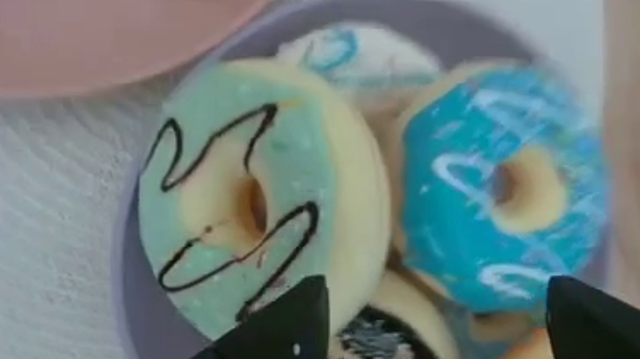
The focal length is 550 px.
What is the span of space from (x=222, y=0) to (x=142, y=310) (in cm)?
10.3

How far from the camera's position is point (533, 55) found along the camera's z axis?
0.21 m

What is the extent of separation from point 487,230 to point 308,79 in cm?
7.0

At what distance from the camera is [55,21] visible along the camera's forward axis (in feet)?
0.60

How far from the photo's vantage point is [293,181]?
137 mm

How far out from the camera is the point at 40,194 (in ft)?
0.64

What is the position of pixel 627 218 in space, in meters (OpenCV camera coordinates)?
(0.152, 0.019, 0.258)

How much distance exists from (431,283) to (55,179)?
12.9 cm

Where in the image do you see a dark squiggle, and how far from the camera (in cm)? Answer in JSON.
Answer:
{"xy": [307, 211], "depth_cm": 13.5}

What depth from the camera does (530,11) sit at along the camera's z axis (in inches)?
9.24

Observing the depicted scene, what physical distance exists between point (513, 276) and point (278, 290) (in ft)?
0.25

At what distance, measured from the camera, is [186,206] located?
0.527 feet

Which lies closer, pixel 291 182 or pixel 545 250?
pixel 291 182

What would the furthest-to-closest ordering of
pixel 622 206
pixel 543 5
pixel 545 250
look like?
pixel 622 206, pixel 543 5, pixel 545 250

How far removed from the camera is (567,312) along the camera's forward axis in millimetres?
91

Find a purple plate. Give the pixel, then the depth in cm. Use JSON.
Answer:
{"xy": [140, 317], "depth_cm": 18.6}

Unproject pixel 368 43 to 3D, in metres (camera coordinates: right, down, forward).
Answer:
(0.017, -0.045, 0.186)

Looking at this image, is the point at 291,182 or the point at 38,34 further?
the point at 38,34

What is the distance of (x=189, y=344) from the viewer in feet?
0.66
